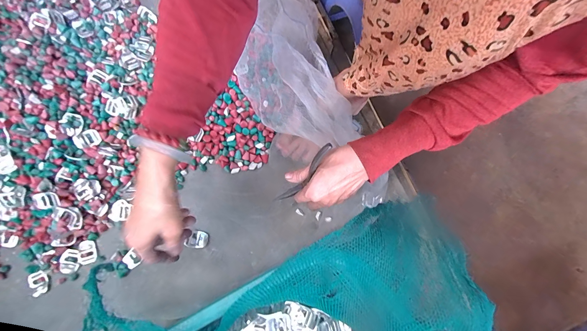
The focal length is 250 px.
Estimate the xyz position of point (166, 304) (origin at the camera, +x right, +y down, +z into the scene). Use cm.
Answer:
(-21.3, 23.2, 41.3)

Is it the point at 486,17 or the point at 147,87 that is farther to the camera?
the point at 147,87

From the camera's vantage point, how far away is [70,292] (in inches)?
16.85

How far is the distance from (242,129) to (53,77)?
13.68 inches

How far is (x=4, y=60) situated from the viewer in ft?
1.397

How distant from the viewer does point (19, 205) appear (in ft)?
1.417

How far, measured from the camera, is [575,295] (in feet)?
1.864

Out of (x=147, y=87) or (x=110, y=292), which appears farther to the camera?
(x=147, y=87)

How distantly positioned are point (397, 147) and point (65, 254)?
566 mm

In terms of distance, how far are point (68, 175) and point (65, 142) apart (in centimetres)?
6.0

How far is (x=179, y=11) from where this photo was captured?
9.48 inches

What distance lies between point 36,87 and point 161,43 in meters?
0.363

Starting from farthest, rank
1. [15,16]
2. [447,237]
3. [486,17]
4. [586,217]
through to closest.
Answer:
[586,217]
[15,16]
[447,237]
[486,17]

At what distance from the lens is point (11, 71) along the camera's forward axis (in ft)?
1.392

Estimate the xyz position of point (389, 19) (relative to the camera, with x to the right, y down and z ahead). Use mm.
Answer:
(72, -109, 184)

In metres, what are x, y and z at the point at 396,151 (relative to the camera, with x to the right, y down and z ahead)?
(0.117, -0.015, 0.279)

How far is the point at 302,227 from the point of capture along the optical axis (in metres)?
0.447

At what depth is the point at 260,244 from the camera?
432 mm

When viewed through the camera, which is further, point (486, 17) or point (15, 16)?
point (15, 16)

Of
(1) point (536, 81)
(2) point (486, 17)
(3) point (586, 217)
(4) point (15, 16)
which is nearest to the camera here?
(2) point (486, 17)

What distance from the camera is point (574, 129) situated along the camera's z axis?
65.1 centimetres

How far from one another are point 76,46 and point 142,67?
0.419ft

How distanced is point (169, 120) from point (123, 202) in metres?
0.304
